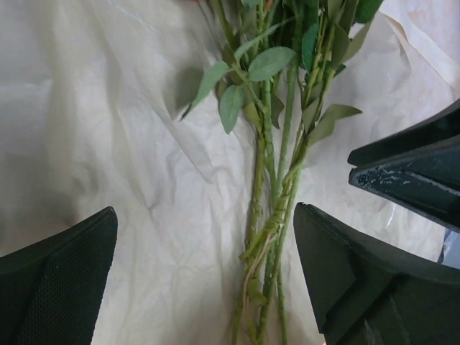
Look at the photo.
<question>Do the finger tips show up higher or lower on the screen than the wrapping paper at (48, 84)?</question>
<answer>lower</answer>
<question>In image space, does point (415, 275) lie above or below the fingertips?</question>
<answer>below</answer>
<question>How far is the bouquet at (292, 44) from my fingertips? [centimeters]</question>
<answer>13.1</answer>
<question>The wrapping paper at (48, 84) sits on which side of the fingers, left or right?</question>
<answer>left</answer>
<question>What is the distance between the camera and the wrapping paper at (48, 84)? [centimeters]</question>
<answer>15.3</answer>
